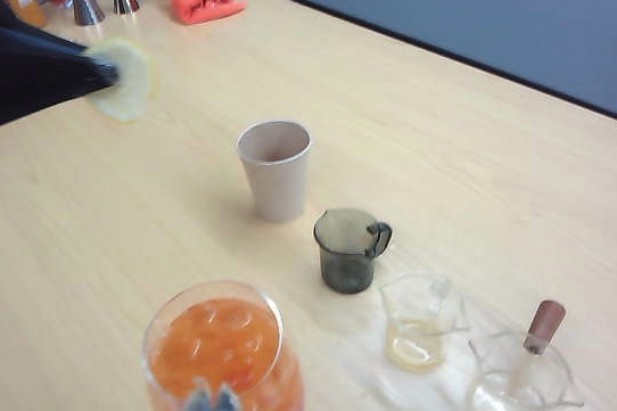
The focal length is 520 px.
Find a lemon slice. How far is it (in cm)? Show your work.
Pixel: (121, 101)
Endpoints: (116, 37), (122, 121)
Span in pixels = √((122 - 116)² + (121 - 37)²) = 84 px
True span ≈ 4.6 cm
Distance from the camera = focal length · true span / span in pixels = 520 · 4.6 / 84 = 28.5 cm
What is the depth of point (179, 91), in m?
0.797
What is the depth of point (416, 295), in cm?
47.8
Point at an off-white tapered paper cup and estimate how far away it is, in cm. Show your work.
Pixel: (272, 149)
Endpoints: (273, 121), (273, 221)
Span in pixels = 221 - 121 = 100 px
True span ≈ 10.7 cm
Distance from the camera = focal length · true span / span in pixels = 520 · 10.7 / 100 = 55.6 cm
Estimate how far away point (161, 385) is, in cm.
23.7
